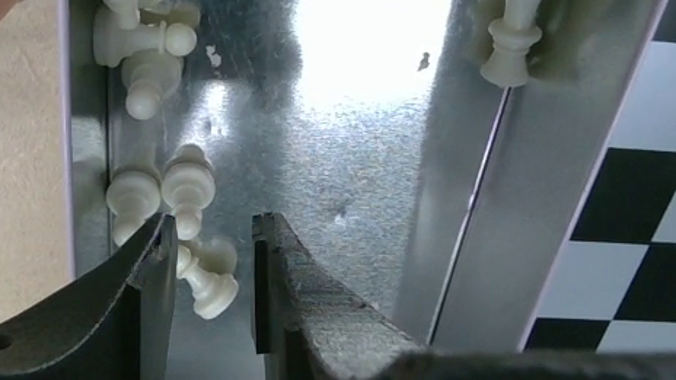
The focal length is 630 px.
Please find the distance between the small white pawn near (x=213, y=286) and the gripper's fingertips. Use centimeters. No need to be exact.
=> I'd put it at 5 centimeters.
